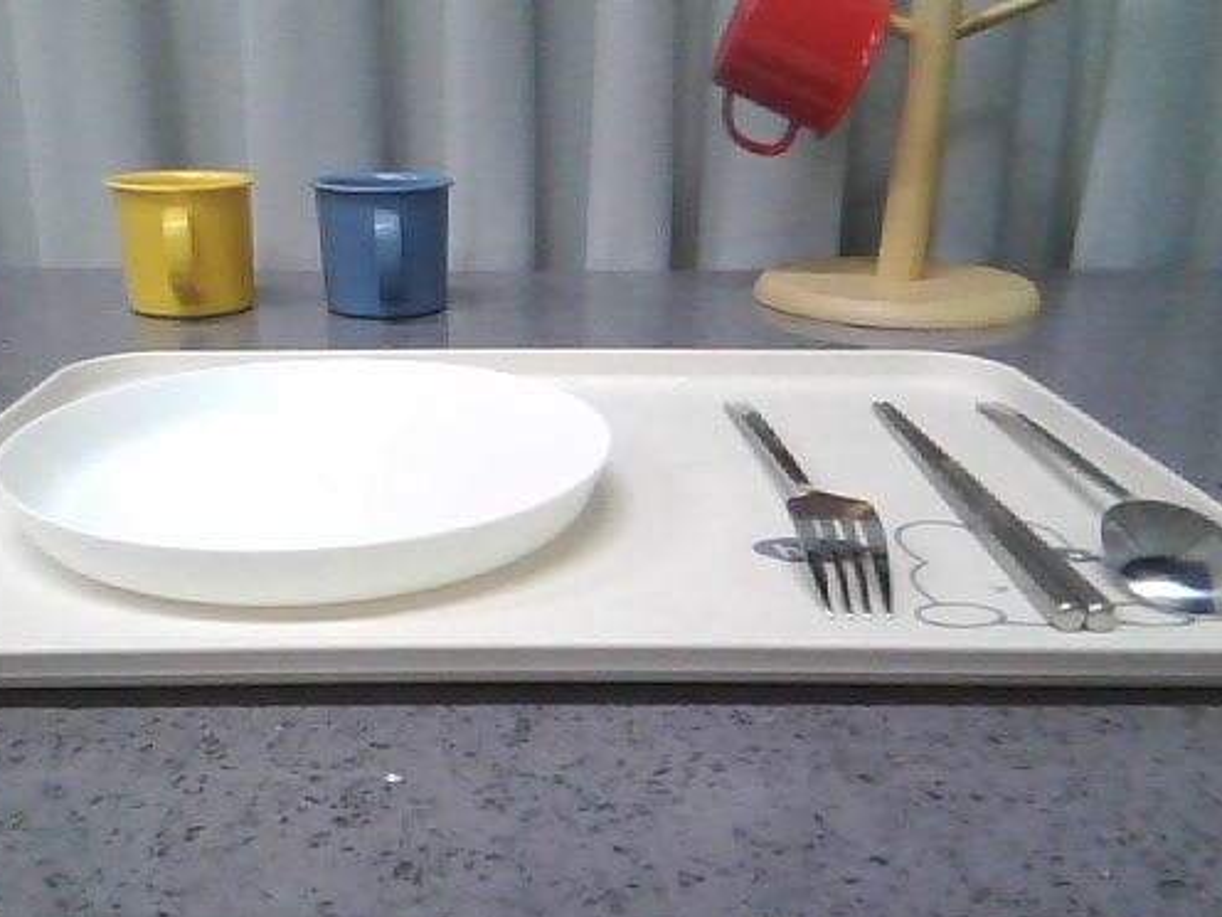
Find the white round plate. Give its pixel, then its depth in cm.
(124, 467), 40.8 cm
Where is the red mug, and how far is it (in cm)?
(806, 60), 60.5 cm
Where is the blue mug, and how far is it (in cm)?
(385, 230), 60.5 cm
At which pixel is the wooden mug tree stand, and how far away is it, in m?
(900, 292), 0.662 m
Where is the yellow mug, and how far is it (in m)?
(186, 232), 0.606 m
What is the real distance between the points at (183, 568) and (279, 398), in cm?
17.1
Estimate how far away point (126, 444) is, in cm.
41.4
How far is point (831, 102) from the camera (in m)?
0.614
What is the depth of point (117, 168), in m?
0.752
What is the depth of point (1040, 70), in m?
0.778
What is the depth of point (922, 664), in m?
0.264
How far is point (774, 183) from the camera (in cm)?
75.5
